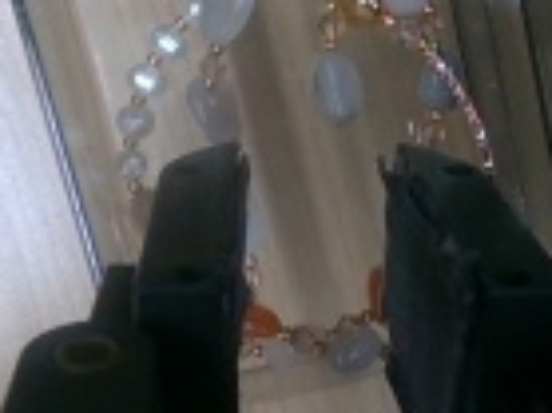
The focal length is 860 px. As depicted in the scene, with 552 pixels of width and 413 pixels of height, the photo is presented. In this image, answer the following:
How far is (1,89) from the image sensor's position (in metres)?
0.202

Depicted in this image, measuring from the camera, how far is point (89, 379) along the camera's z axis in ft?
0.234

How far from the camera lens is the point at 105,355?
7.5 centimetres

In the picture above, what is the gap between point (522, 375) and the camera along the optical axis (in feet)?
0.268

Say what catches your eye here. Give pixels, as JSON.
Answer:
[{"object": "bead bracelet", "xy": [295, 81]}]

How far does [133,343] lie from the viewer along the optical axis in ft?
0.250

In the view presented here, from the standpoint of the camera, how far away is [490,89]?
0.209m

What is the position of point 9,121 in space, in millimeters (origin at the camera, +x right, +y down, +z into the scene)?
(-64, -21, 204)

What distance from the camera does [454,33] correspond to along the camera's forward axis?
0.674 feet

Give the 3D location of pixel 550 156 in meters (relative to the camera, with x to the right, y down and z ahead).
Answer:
(0.066, -0.012, 0.213)

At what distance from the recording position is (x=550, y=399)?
0.082 m
